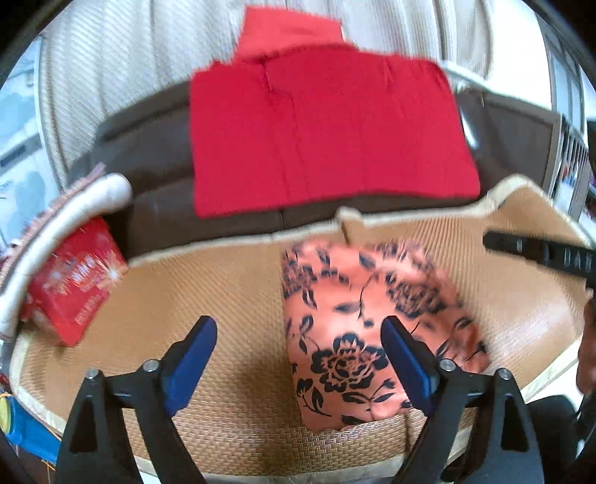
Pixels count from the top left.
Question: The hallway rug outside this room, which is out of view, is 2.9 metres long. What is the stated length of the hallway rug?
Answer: The hallway rug is stated to be 2.9 metres long.

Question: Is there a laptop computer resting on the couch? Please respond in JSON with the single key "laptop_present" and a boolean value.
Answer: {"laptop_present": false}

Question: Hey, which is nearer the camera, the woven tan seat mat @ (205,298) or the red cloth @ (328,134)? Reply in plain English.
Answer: The woven tan seat mat, by the look of it.

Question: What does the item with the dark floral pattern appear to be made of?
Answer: Fabric

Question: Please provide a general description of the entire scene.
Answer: A dark couch with tan woven matting on its seat stands in front of a pale, textured curtain. A bright red garment is draped over the backrest, and a folded piece with a black floral pattern lies on the seat. Dark gripper jaws with blue pads extend into the view from the bottom, and part of a hand and a dark device are visible at the right.

